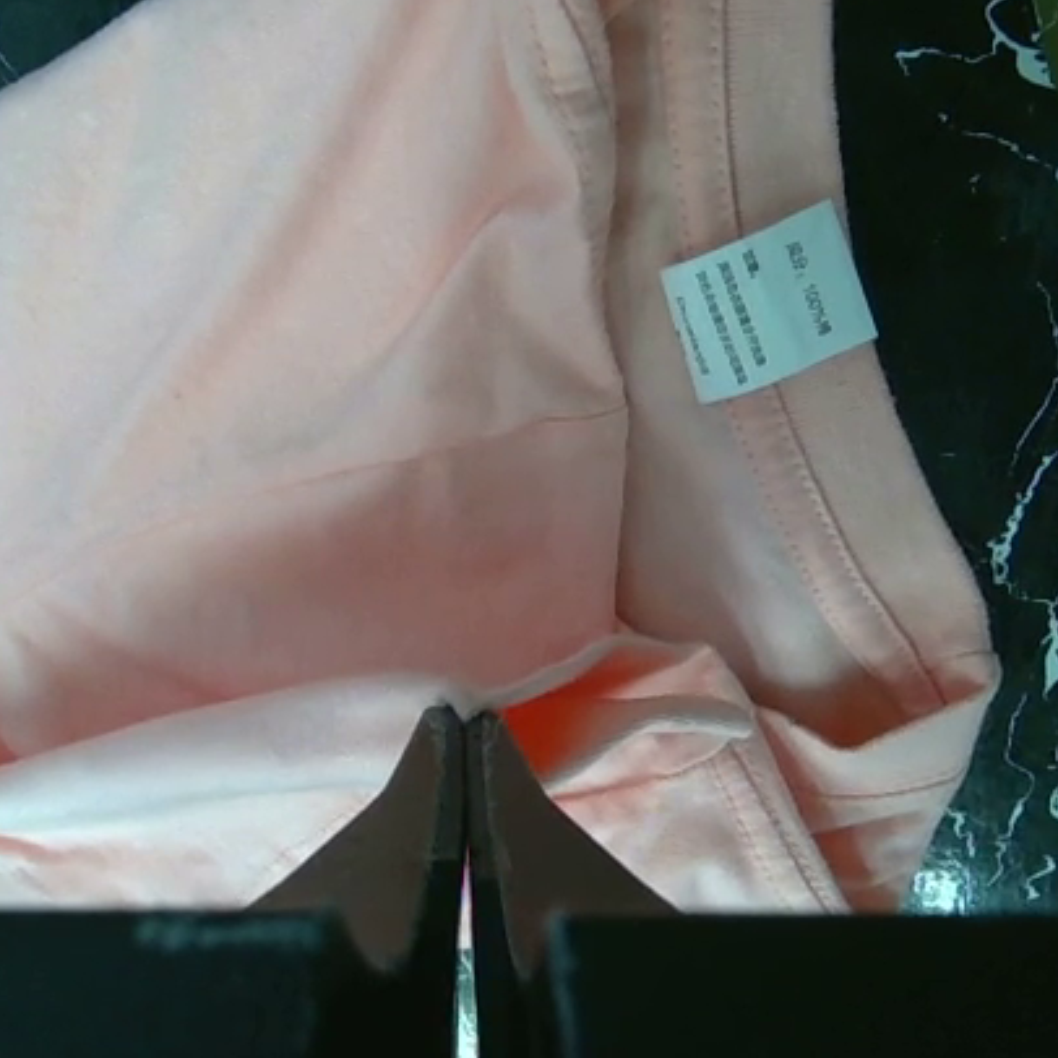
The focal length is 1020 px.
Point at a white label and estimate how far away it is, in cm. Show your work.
Location: (770, 303)
Edge pixels: (683, 341), (853, 269)
Size in the image = √((853 - 683)² + (341 - 269)²) = 185 px
Physical size ≈ 3.1 cm
Depth = focal length × physical size / size in the image = 1020 × 3.1 / 185 = 17.1 cm
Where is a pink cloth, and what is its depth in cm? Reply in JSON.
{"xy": [220, 413], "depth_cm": 22.8}
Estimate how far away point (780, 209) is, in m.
0.174
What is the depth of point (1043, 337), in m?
0.173
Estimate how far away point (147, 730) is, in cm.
26.7
